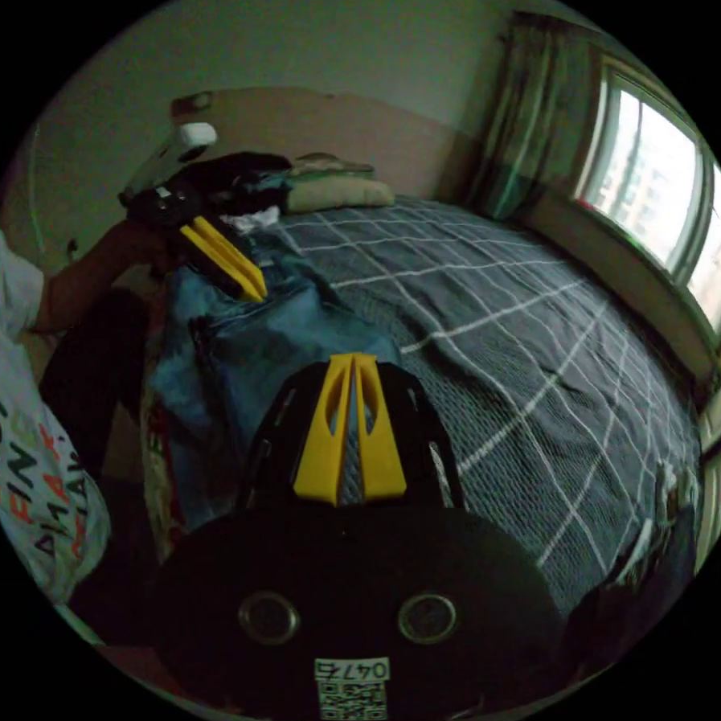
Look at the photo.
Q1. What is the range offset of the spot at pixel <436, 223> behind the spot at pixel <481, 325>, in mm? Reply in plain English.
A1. I'd say 536 millimetres.

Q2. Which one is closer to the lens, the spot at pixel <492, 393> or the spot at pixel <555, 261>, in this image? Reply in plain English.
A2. The spot at pixel <492, 393>, by the look of it.

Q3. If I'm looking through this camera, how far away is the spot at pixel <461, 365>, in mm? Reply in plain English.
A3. Its depth is about 447 millimetres.

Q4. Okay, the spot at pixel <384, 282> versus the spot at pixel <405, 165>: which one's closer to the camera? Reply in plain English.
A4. The spot at pixel <384, 282>, I think.

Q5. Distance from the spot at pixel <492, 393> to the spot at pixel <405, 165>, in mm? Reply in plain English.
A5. I get 1866 millimetres.

